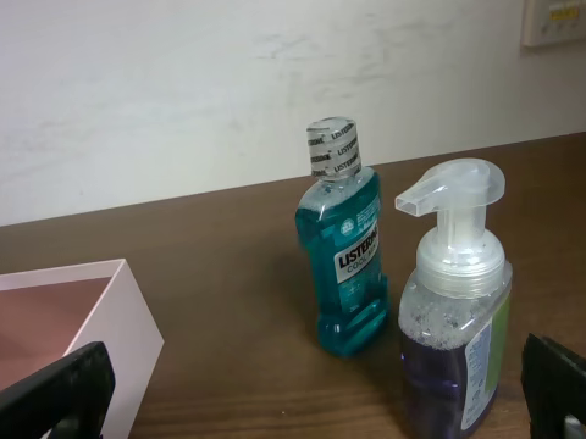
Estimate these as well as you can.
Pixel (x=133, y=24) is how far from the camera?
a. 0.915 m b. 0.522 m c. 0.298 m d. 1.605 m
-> b. 0.522 m
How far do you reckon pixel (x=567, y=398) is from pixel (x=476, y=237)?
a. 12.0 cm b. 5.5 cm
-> a. 12.0 cm
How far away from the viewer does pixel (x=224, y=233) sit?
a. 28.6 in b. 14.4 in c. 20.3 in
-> c. 20.3 in
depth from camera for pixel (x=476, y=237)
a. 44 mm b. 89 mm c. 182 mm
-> c. 182 mm
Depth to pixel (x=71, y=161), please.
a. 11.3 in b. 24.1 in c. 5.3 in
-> b. 24.1 in
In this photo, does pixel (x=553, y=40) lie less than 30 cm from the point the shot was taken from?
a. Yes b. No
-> b. No
